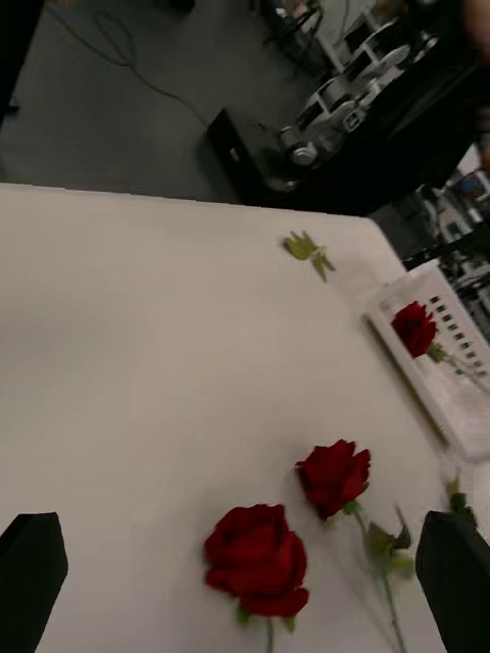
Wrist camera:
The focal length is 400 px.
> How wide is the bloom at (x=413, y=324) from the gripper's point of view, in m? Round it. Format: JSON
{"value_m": 0.07}
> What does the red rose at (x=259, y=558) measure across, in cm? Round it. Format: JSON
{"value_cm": 8}
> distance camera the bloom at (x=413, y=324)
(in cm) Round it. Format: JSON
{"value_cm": 76}
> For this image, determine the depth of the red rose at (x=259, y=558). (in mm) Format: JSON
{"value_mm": 301}
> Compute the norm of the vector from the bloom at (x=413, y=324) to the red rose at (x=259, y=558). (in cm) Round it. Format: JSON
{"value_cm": 58}
